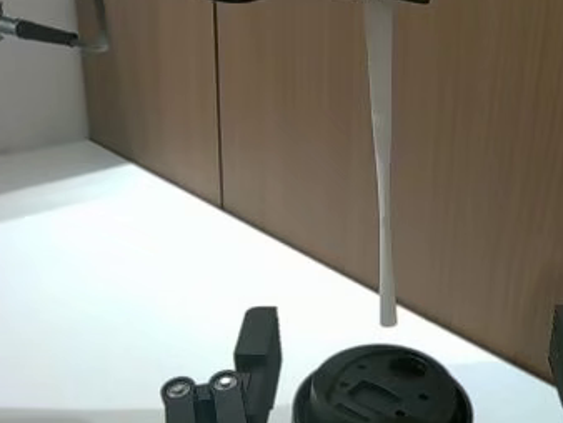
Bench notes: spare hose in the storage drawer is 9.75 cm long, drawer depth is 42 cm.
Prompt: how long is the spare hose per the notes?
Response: 9.75 cm

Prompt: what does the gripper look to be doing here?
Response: Probably grasping or placing a lidded cup

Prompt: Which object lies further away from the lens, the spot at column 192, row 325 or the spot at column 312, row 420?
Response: The spot at column 192, row 325.

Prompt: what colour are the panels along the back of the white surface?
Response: Brown

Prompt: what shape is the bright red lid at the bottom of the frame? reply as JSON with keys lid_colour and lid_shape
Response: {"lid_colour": "black", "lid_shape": "round"}

